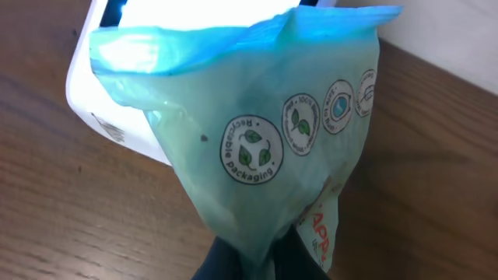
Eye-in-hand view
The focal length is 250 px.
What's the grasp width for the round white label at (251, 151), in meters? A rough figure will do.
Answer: 0.02 m.
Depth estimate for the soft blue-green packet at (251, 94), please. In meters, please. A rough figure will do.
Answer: 0.07 m.
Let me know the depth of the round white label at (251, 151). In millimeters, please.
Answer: 68 mm.
